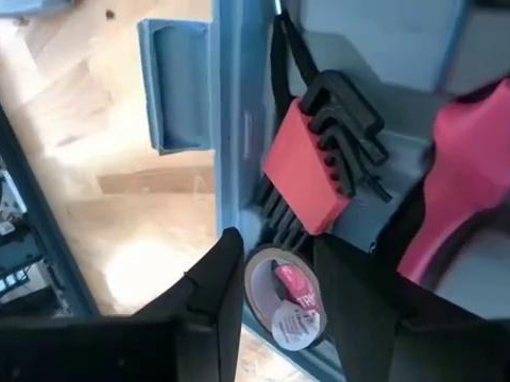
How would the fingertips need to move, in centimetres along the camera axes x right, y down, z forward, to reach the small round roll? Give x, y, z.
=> (-0.1, 2.2, 2.5)
